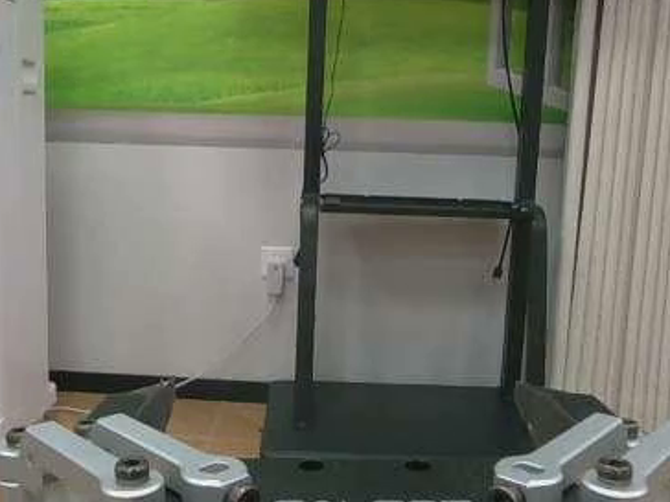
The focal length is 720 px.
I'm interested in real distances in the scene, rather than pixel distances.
Query: How far from the spot at pixel (453, 177) is the spot at pixel (264, 449)?
Result: 0.84 metres
Query: the spot at pixel (264, 449) vs the spot at pixel (72, 65), which is further away
Result: the spot at pixel (72, 65)
Query: how far away is the spot at pixel (385, 70) from the camera in this shot
Result: 1.83 metres
Query: Let me know the depth of the spot at pixel (345, 168).
Result: 1.88 metres
Query: I need the actual distance from the spot at pixel (223, 383) to the spot at pixel (72, 65), not the on-screen one.
Result: 0.94 metres
Query: Where along the depth axis is the spot at pixel (453, 177), counting from the camera?
Result: 1.88 metres
